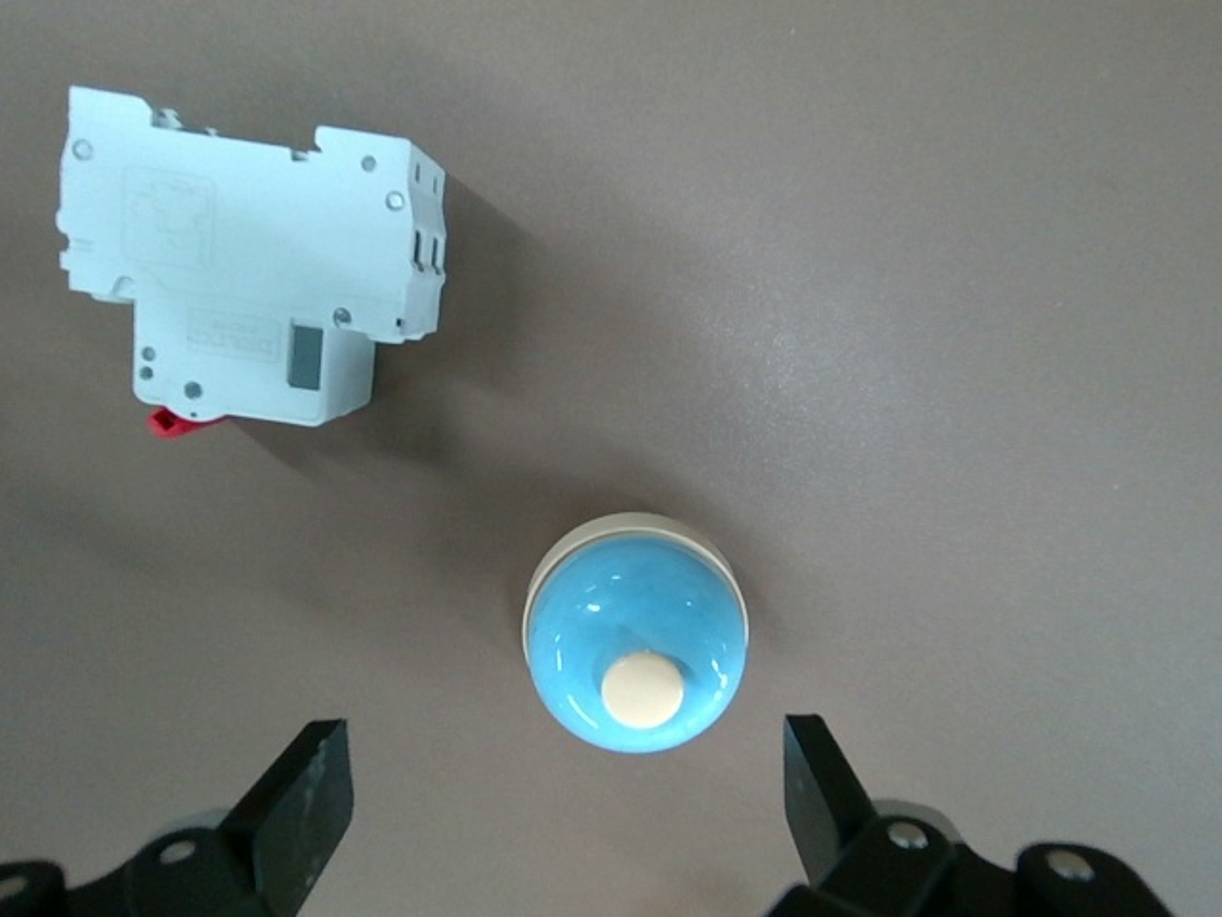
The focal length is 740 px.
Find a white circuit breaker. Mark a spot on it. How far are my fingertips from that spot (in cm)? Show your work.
Where the fingertips would meet: at (566, 730), depth ≈ 16.4 cm
White circuit breaker: at (264, 262), depth ≈ 16.1 cm
Ahead = object depth - fingertip depth = 16.1 - 16.4 = -0.3 cm
Right of the fingertips ≈ -6.6 cm
Down from the fingertips ≈ -10.3 cm
Total distance = sqrt(ahead^2 + right^2 + down^2) = sqrt((-0.3)^2 + (-6.6)^2 + (-10.3)^2) = 12.2 cm
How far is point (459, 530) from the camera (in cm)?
21.1
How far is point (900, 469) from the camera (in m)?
0.21
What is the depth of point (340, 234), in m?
0.16
